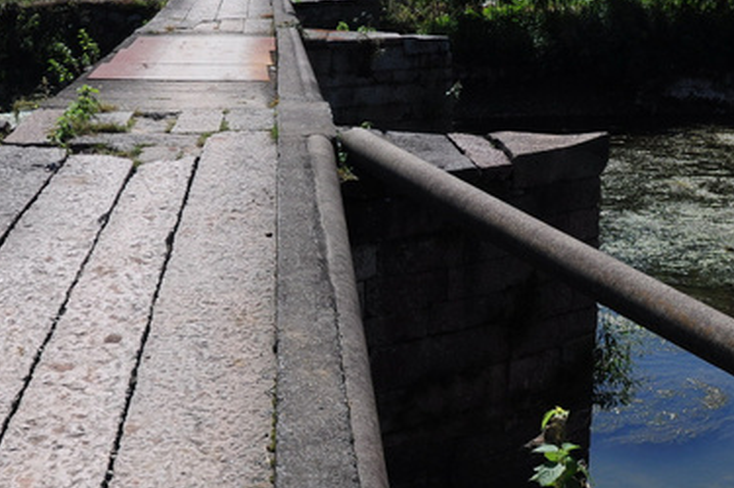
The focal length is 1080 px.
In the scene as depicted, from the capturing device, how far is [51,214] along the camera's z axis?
3834mm

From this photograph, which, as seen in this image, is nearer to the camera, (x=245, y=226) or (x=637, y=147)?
(x=245, y=226)

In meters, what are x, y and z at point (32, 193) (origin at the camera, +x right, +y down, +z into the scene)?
(-1.29, -0.19, 4.08)

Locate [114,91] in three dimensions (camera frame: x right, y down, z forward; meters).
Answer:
(-1.53, -0.93, 6.41)

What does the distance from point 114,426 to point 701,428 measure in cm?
742

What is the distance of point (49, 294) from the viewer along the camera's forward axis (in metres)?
3.12

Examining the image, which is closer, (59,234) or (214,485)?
(214,485)

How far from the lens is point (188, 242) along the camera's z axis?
11.7 feet

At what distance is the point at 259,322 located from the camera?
2.96 meters

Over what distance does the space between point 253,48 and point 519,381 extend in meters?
4.02

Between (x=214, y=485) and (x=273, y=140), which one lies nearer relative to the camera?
(x=214, y=485)

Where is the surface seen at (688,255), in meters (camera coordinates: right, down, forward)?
(3.77, 0.12, 13.24)

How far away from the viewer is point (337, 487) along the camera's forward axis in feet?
7.18

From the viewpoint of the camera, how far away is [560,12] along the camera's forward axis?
967 inches

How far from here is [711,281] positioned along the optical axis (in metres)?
12.3

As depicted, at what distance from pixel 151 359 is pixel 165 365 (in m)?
0.05

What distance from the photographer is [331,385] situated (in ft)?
8.52

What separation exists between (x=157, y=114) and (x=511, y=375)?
2292mm

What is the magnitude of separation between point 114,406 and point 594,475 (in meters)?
6.22

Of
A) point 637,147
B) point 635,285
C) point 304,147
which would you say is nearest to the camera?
point 635,285

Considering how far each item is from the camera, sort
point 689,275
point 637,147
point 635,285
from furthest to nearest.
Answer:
point 637,147 → point 689,275 → point 635,285

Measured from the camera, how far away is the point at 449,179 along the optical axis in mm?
4086

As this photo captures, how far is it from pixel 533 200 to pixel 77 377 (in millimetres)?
3618
